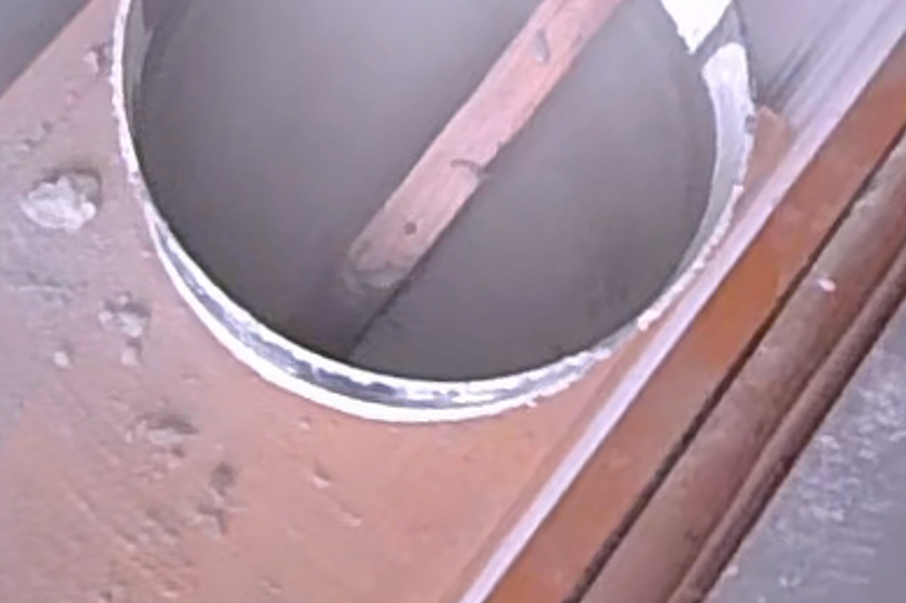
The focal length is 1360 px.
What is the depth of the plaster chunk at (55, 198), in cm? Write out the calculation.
Opposite edges: (19, 203), (100, 203)
True size ≈ 2.6 cm
Size in pixels = 100 − 19 = 81 px
Distance = focal length × true size ÷ size in pixels = 1360 × 2.6 ÷ 81 = 43.7 cm
